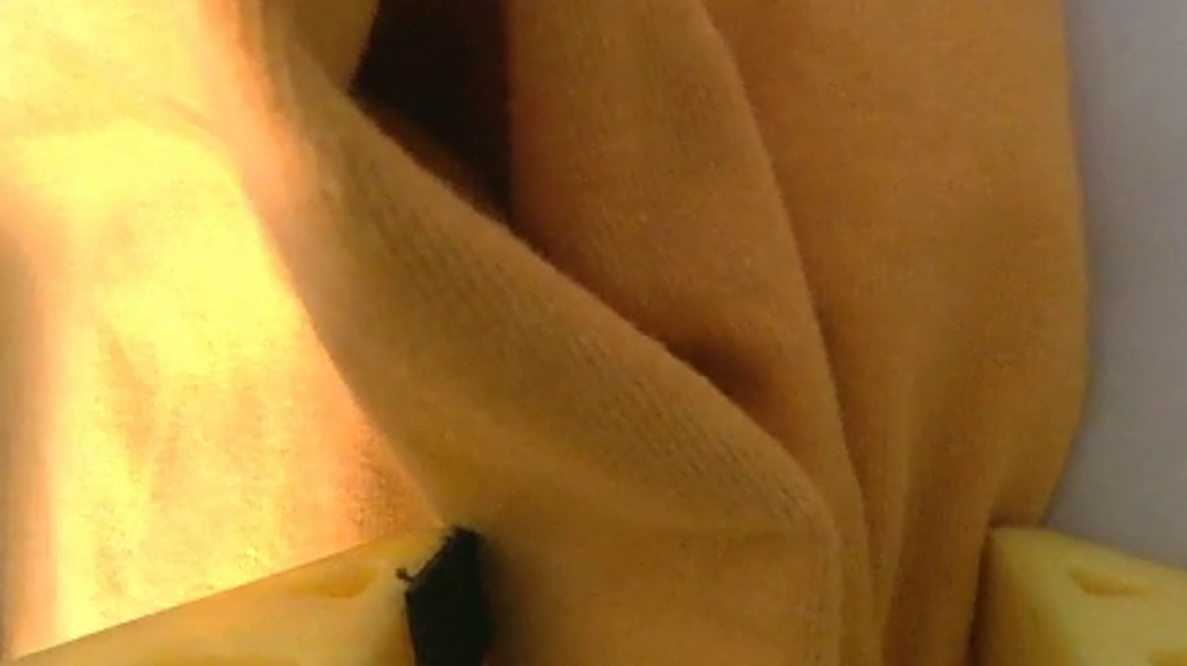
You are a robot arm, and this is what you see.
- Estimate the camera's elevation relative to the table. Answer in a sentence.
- It's 88 mm up.
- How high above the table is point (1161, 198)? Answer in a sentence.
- It's 0 mm up.
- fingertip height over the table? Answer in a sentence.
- The tips are 18 mm up.
